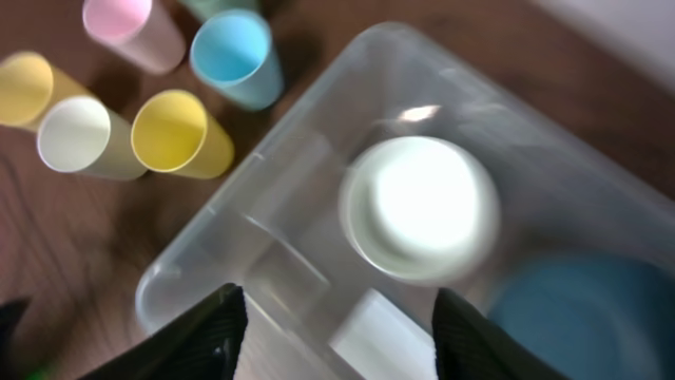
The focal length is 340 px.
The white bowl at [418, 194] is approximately 13.1 centimeters in width.
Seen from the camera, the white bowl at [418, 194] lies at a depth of 31.6 centimeters.
